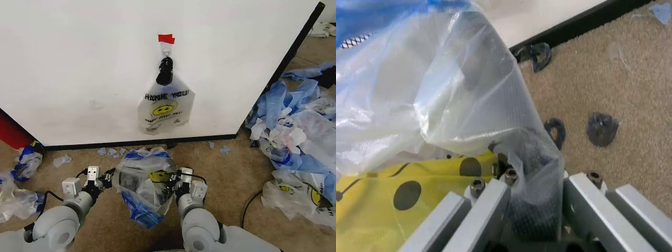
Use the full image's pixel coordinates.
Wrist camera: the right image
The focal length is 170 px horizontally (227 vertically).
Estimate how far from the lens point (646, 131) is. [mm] Roughly 345 millimetres.
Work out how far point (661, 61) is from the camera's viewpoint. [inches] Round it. Roughly 15 inches.
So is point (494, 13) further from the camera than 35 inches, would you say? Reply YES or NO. NO.
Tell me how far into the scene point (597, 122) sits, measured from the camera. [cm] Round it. Roughly 39 centimetres.
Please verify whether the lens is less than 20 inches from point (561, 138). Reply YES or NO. YES.
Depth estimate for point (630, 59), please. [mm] Roughly 405 millimetres.
